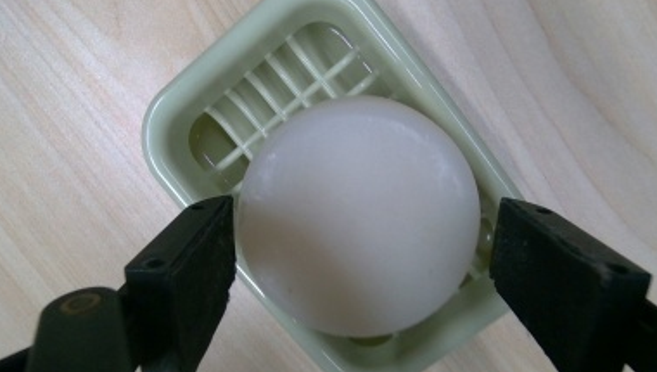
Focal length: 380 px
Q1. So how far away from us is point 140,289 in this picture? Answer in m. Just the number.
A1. 0.063

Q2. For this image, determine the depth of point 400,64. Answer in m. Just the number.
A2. 0.106

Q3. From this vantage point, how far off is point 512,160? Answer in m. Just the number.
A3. 0.144

